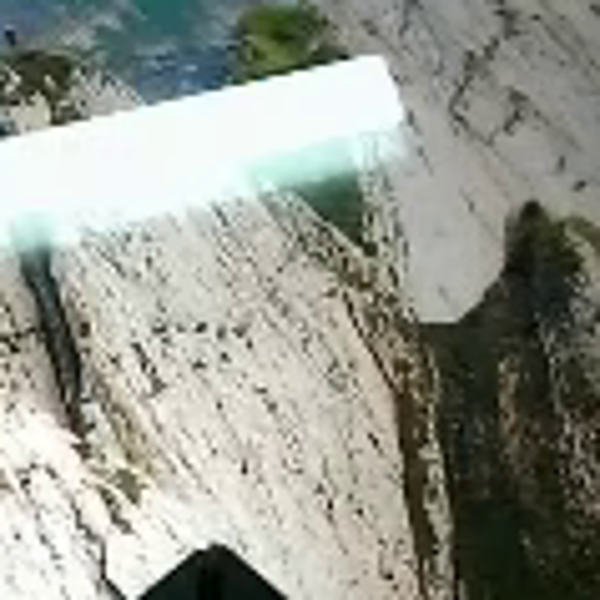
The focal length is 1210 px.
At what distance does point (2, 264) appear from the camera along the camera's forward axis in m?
0.45

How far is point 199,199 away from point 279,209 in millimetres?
33

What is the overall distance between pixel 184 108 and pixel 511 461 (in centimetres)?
19.0

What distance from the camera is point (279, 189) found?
1.606ft

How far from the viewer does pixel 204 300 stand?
1.534ft

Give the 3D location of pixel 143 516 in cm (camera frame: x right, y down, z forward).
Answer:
(-5.7, 7.9, 43.8)

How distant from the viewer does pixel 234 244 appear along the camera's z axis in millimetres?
477

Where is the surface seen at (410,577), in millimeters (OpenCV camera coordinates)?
(42, 105, 457)

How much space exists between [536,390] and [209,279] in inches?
5.45

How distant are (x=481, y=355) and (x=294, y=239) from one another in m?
0.09

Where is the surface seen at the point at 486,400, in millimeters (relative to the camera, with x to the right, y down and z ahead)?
(73, 40, 486)

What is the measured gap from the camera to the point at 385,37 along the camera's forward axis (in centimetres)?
52.3

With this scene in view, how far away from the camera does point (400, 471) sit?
469mm

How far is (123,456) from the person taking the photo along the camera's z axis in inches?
17.40

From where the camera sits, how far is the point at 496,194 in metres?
0.51

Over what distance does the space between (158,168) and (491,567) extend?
0.660 ft

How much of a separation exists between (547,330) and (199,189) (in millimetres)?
151

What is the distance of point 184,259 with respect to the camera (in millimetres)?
470
